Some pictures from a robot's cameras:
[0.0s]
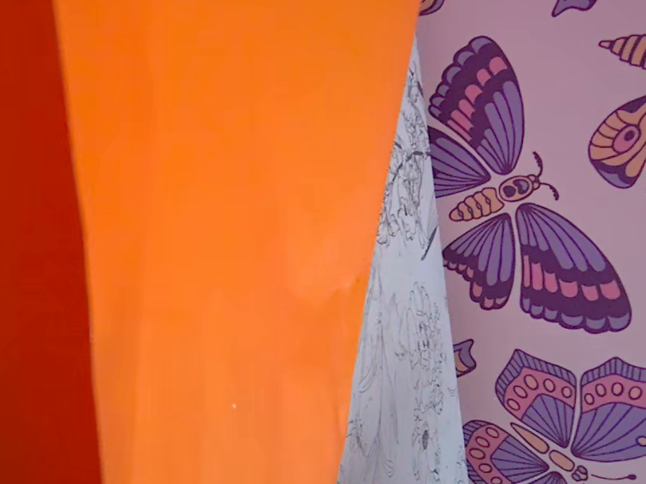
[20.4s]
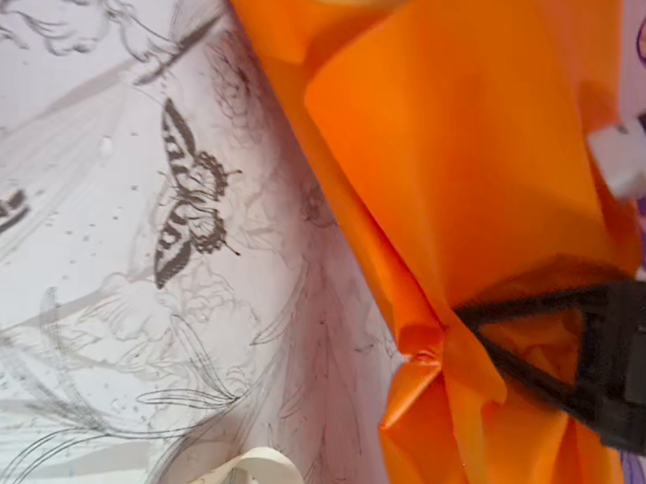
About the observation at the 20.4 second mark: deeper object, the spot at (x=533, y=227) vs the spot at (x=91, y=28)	the spot at (x=533, y=227)
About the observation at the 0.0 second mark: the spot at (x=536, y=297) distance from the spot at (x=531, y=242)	5.8 cm
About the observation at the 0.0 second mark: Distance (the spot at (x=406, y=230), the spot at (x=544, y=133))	24.7 cm
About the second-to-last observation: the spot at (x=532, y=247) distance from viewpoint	73.4 cm
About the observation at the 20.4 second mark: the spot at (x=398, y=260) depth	33.0 cm
